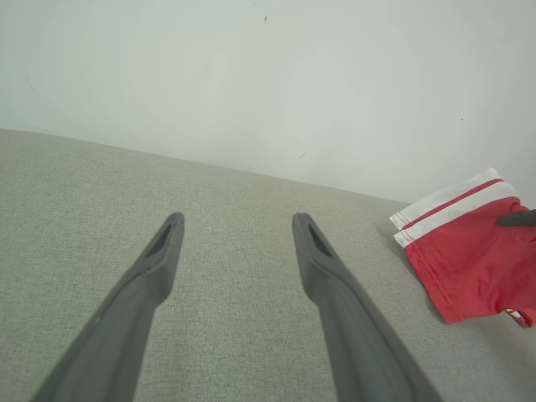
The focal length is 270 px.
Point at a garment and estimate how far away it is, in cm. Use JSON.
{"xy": [480, 263], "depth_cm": 29.0}
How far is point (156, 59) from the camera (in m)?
0.49
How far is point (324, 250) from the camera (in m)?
0.08
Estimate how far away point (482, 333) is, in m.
0.29
